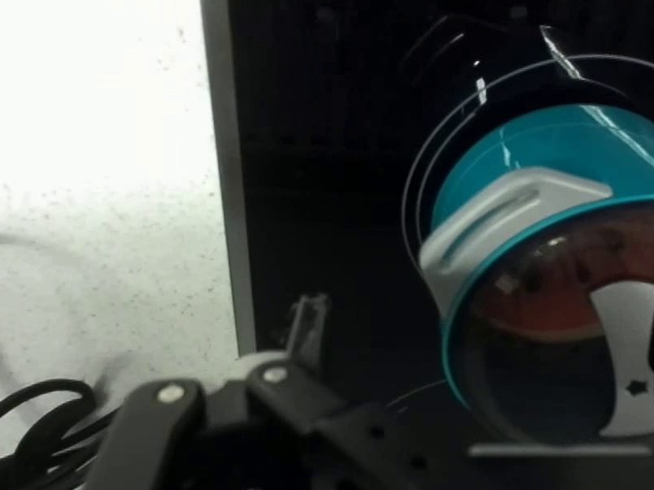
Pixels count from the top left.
Give me the depth of the spot at pixel (183, 37). (Unit: cm)
23.1
Give me the depth of the spot at pixel (76, 229). (Unit: cm)
28.8
Give me the depth of the spot at pixel (561, 21). (Unit: cm)
21.2
Give me the depth of the spot at pixel (410, 377). (Unit: cm)
33.3
Give me the depth of the spot at pixel (473, 82). (Unit: cm)
22.8
